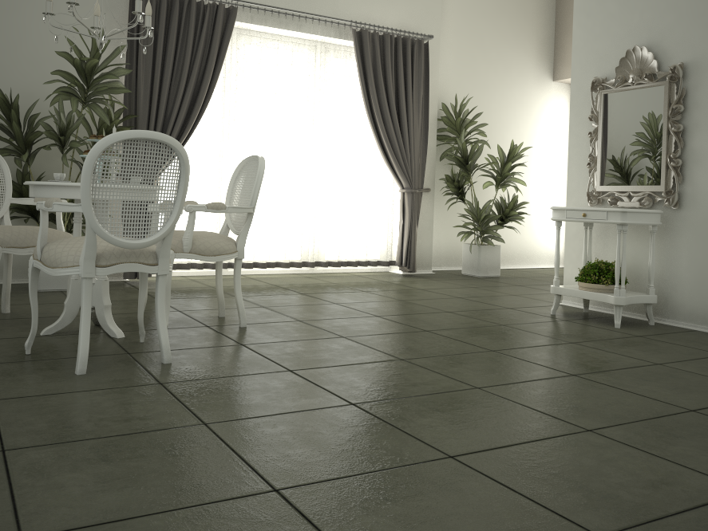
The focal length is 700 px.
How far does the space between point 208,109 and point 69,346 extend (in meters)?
3.48

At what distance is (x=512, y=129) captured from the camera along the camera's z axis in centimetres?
893

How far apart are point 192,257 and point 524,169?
19.8 ft

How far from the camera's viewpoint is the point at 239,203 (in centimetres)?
451

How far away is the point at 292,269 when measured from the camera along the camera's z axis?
296 inches

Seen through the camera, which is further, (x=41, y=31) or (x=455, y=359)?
(x=41, y=31)

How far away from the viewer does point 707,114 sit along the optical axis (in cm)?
465

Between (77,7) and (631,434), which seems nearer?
(631,434)

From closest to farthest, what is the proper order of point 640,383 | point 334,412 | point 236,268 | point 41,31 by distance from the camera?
1. point 334,412
2. point 640,383
3. point 236,268
4. point 41,31

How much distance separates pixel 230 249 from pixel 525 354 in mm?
1800

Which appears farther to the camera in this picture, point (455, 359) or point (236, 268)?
point (236, 268)

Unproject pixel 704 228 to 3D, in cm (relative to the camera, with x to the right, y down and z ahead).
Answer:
(237, -25, 471)

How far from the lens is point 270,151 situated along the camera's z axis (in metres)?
6.90

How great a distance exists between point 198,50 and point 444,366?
4173 mm

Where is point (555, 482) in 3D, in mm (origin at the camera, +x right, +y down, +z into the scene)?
(577, 617, 2058)

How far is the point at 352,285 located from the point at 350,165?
56.1 inches

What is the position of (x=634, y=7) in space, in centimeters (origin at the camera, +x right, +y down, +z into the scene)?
(211, -194, 512)

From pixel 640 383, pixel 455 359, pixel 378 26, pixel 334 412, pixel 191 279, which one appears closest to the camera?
pixel 334 412

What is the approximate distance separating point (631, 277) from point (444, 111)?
3513mm

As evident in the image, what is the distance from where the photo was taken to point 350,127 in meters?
7.40

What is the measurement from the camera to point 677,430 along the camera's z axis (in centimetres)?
258

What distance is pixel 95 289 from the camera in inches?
156

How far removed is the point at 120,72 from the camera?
559cm
